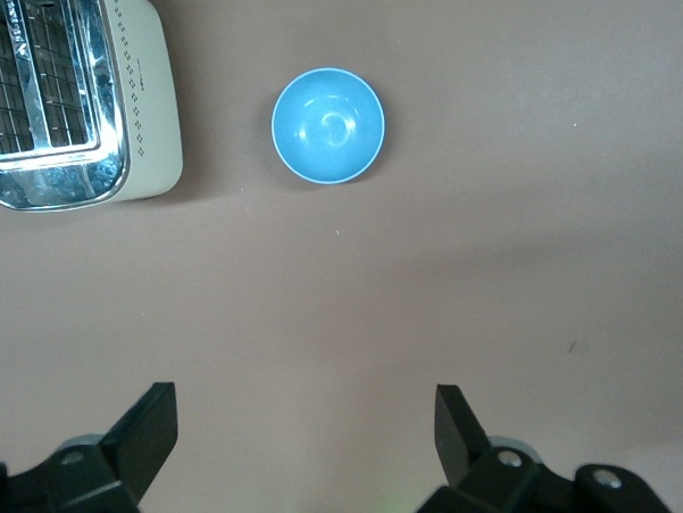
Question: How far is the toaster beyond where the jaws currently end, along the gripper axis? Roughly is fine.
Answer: Roughly 274 mm.

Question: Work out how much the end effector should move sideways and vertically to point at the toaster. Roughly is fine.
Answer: 243 mm left and 153 mm up.

